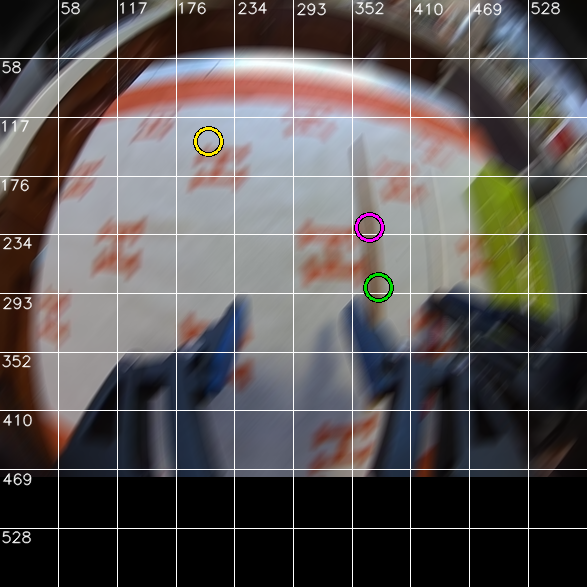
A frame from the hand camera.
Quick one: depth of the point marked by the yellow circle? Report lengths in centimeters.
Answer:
roughly 19.1 centimetres
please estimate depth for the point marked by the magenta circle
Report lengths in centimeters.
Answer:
roughly 17.5 centimetres
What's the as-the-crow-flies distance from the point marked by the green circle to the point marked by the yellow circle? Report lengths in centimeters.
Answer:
roughly 19.9 centimetres
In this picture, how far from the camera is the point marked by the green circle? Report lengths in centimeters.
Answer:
roughly 15.8 centimetres
